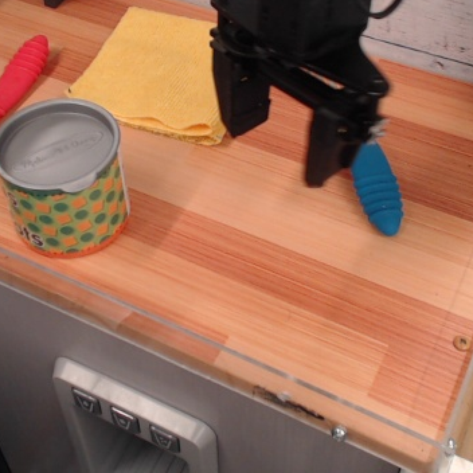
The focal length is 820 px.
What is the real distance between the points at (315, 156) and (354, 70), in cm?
4.5
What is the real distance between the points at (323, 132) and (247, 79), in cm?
6.5
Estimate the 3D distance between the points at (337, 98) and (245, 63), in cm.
5.9
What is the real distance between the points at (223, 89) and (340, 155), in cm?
6.5
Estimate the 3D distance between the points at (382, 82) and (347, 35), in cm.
3.7
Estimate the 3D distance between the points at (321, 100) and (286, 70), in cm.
2.5
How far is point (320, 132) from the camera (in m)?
0.356
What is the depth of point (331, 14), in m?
0.348
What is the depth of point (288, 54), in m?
0.353
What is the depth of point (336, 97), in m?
0.351
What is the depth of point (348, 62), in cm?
34.8
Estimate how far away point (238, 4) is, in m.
0.384
